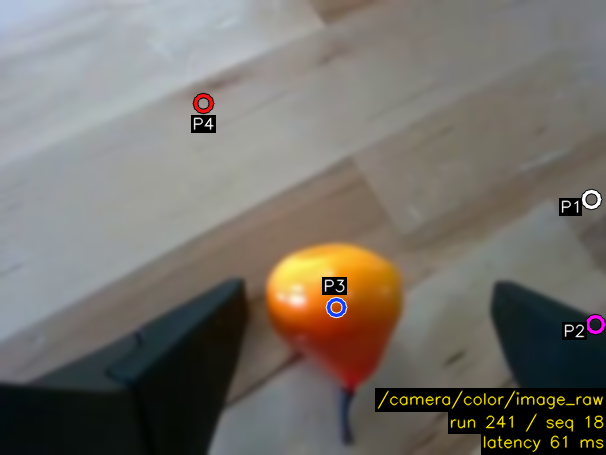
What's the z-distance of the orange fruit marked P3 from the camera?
It's roughly 8.7 centimetres from the lens.
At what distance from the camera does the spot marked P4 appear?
Estimated at 12.4 centimetres.
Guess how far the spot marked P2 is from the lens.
Roughly 7.3 centimetres.
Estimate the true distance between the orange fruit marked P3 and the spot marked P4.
It's about 7.5 centimetres.
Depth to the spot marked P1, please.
Depth: 12.6 centimetres.
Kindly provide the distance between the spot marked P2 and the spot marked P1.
The distance is about 7.1 centimetres.
